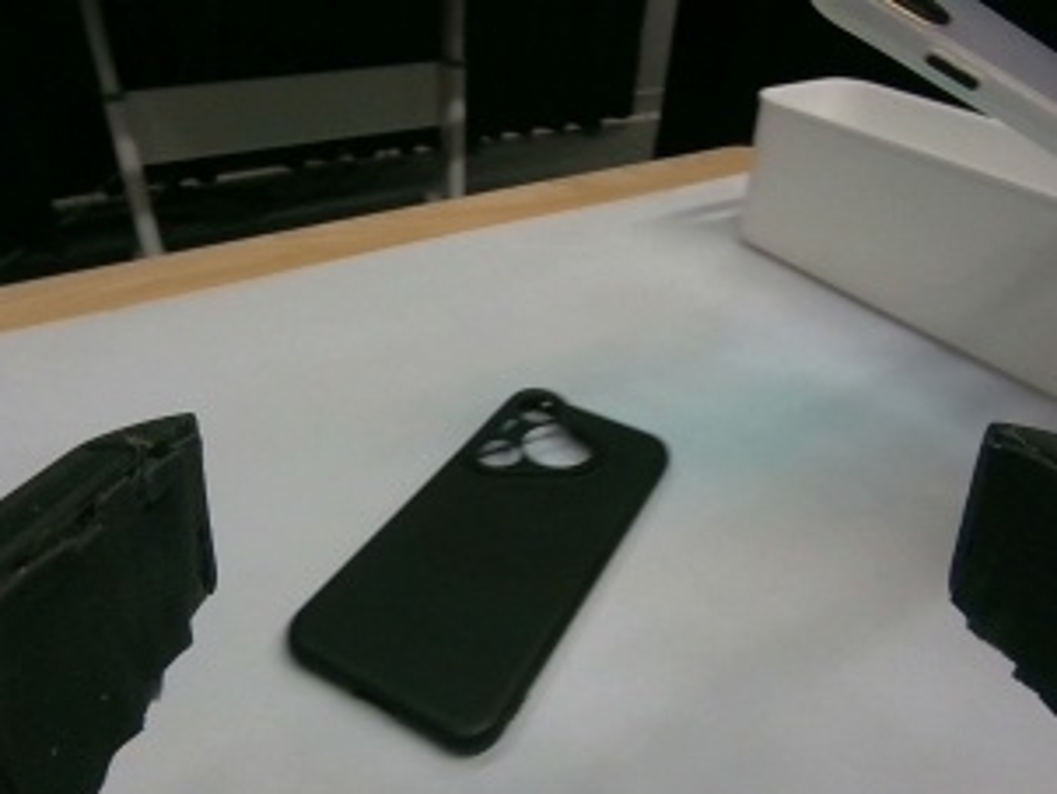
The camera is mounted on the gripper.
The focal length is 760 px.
Determine whether the black phone case at (x=481, y=557) is narrower than 10 centimeters.
yes
How far is the white rectangular tray at (x=974, y=260) from where the picture was taken? Answer in a sentence.
It's 38.4 centimeters away.
Can you tell how far the black phone case at (x=481, y=557) is from the camera? Answer in a sentence.
The camera is 26.4 centimeters from the black phone case at (x=481, y=557).
